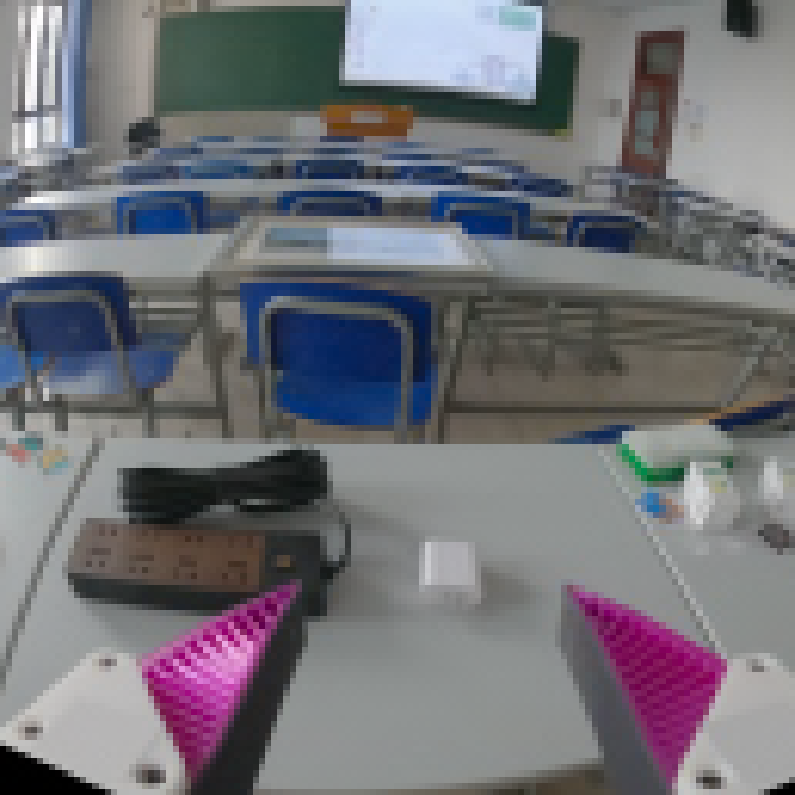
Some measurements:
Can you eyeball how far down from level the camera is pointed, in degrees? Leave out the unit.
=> 31
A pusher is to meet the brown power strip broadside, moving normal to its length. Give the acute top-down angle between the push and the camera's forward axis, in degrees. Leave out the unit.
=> 5
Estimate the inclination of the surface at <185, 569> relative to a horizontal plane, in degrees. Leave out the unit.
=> 1
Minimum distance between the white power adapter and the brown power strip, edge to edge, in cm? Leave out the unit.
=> 7.9
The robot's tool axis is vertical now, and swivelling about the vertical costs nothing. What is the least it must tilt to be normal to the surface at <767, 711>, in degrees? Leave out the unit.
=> 28
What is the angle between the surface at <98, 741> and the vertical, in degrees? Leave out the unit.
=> 64
